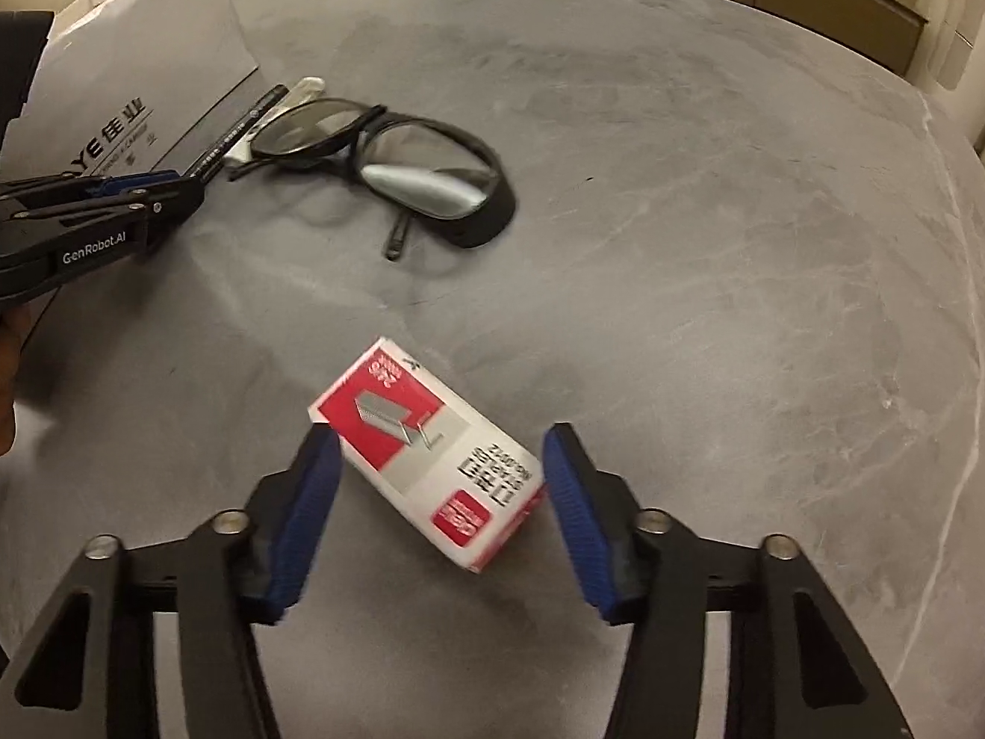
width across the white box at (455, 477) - 3 cm
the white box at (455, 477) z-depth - 11 cm
